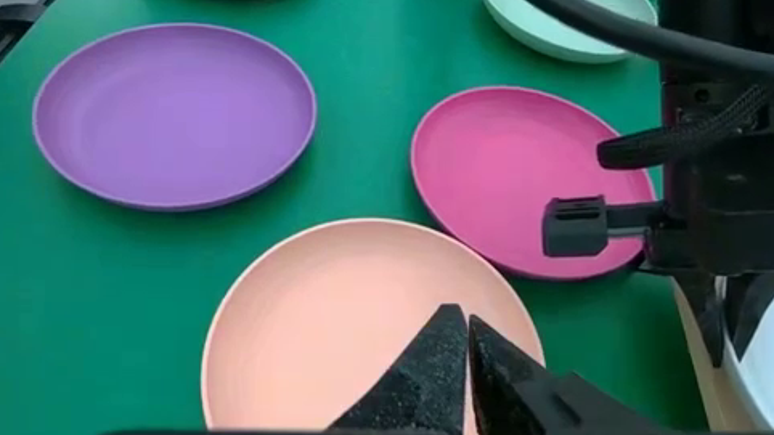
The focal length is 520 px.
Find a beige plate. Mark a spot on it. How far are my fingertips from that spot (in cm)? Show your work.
Where the fingertips would meet: at (458, 321), depth ~ 10.9 cm
Beige plate: at (328, 305), depth ~ 32.5 cm
Forward = object depth - fingertip depth = 32.5 - 10.9 = 21.6 cm
Right of the fingertips ~ -6.0 cm
Down from the fingertips ~ 2.7 cm
Straight-line distance = sqrt(forward**2 + right**2 + down**2) = sqrt(21.6**2 + (-6.0)**2 + 2.7**2) = 22.6 cm
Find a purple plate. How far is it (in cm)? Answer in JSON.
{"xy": [174, 108], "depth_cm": 39.7}
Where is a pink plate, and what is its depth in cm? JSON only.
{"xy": [506, 140], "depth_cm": 44.5}
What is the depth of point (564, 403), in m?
0.06
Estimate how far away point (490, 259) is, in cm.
35.2
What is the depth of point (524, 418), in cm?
6.6
